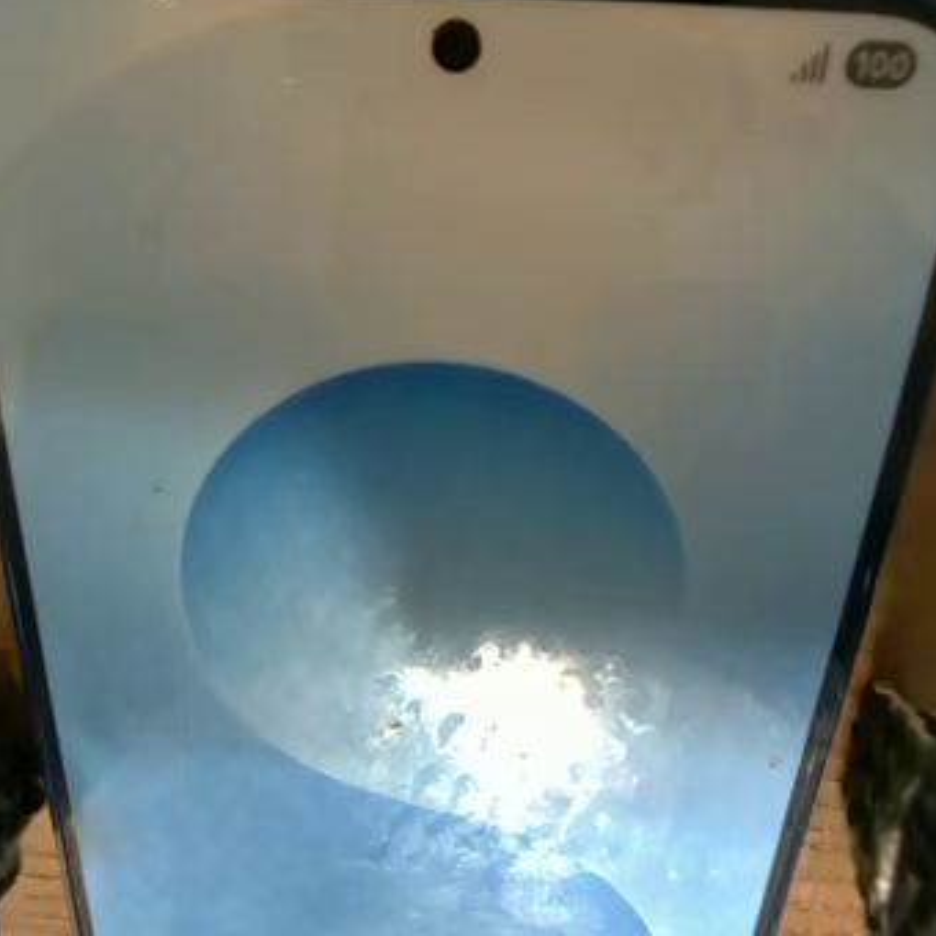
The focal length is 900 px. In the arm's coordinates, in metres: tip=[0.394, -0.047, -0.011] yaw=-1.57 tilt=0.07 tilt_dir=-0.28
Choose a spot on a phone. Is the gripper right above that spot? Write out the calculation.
Phone: pixel (455, 246)
Where the gripper would land: (433, 758)
Gap right in the image ~ 0.001 m
Gap up in the image ~ 0.056 m
Image right, in the arm's axes = (cos(yaw), sin(yaw)) = (cos(-1.57), sin(-1.57)) = (0.001, -1.000)
Image up, in the arm's axes = (-sin(yaw), cos(yaw)) = (1.000, 0.001)
Move = gap right * image right + gap up * image up = 0.001 * (0.001, -1.000) + 0.056 * (1.000, 0.001) = (0.056, -0.001) m
New position = tip + move = (0.394, -0.047) + (0.056, -0.001) = (0.450, -0.048) m
Distance to move = sqrt(0.056**2 + (-0.001)**2) = 0.056 m
Lined up (within 0.02 m)? 0.056 >= 0.02, so no
